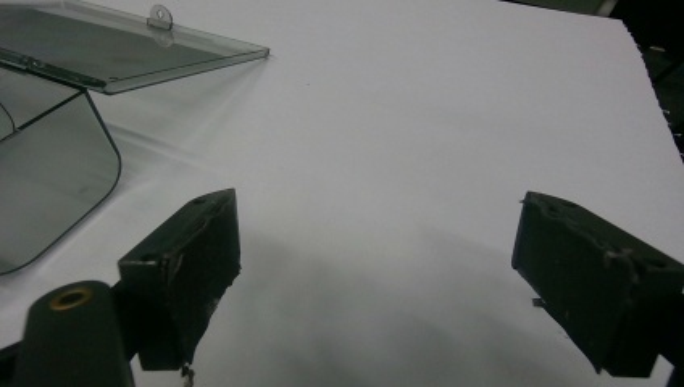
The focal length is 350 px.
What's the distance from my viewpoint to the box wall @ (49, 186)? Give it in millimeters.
Approximately 149 millimeters.
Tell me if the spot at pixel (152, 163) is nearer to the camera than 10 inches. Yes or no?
Yes
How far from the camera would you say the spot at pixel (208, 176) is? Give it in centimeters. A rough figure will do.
16 centimeters, roughly.
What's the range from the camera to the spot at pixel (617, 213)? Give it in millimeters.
The camera is 165 millimeters from the spot at pixel (617, 213).
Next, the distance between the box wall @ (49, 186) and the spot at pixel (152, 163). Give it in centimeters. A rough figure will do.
4 centimeters or so.
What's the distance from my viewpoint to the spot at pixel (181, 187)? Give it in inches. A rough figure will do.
I'd say 6 inches.
